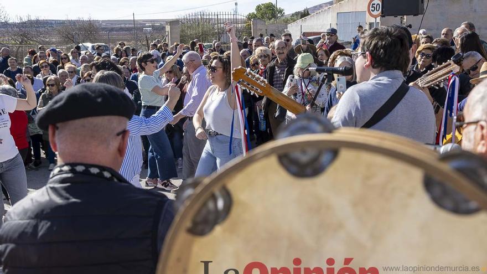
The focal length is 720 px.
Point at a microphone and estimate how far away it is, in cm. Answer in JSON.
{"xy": [333, 70], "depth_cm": 324.0}
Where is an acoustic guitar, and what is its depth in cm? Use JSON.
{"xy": [265, 89], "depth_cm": 363.7}
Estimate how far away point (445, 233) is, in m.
1.759
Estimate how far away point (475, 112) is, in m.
2.059
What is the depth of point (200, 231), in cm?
181.7
